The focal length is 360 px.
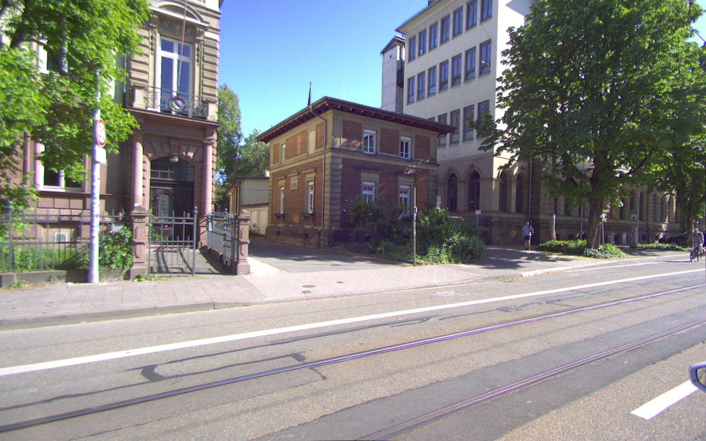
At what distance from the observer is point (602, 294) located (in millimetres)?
8199

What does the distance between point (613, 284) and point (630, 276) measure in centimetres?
263

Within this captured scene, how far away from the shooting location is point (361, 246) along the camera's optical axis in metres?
17.5

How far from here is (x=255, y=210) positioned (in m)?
29.3

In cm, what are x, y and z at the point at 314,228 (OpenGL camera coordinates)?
(-226, -30, -1988)

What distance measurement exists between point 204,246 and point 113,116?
5808mm

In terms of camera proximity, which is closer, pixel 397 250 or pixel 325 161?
pixel 397 250

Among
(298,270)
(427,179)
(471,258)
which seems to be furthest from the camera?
(427,179)

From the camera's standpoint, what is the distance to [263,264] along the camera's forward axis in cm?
1115

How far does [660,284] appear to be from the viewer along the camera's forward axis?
32.1 ft

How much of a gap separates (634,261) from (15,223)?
918 inches

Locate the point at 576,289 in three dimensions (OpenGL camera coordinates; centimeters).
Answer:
(540, -156, -883)

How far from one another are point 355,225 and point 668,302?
478 inches

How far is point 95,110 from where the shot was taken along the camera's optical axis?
26.2 feet

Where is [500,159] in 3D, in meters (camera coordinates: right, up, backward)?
(10.61, 4.52, -26.57)

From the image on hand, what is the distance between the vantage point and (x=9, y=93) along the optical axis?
19.5 ft

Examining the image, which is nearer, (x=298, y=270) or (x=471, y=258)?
(x=298, y=270)

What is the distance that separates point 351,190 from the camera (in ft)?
64.6

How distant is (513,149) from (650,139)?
7.42m

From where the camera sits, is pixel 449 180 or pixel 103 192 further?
pixel 449 180

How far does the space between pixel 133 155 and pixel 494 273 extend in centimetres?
1339

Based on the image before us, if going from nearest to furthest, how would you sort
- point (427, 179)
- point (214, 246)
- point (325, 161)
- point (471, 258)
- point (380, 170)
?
point (214, 246) → point (471, 258) → point (325, 161) → point (380, 170) → point (427, 179)

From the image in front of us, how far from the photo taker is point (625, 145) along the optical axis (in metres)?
20.5
